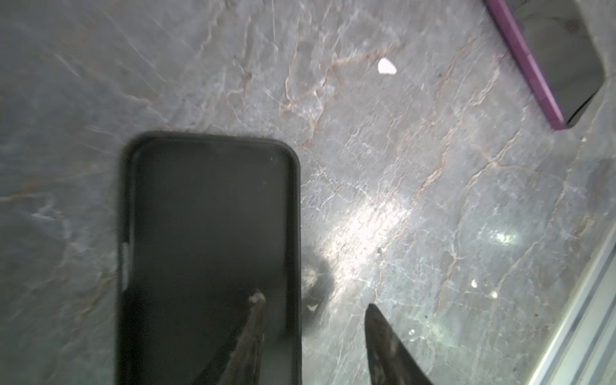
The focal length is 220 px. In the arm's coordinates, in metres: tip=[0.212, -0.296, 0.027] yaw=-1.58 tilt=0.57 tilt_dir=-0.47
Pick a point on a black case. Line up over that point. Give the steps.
Black case: pixel (210, 217)
Going straight down, the gripper lands at: (302, 294)
Error right in the picture: about -0.044 m
Error up in the picture: about 0.040 m
Picture right, in the arm's axes = (cos(yaw), sin(yaw)) = (cos(-1.58), sin(-1.58)) = (-0.009, -1.000)
Picture up, in the arm's axes = (-sin(yaw), cos(yaw)) = (1.000, -0.009)
Move = error right * picture right + error up * picture up = -0.044 * (-0.009, -1.000) + 0.040 * (1.000, -0.009) = (0.040, 0.044) m
Goal = tip + move = (0.212, -0.296) + (0.040, 0.044) = (0.252, -0.252) m
Distance to move = sqrt(0.040^2 + 0.044^2) = 0.059 m
Lined up already (within 0.02 m)? 0.059 >= 0.02, so no
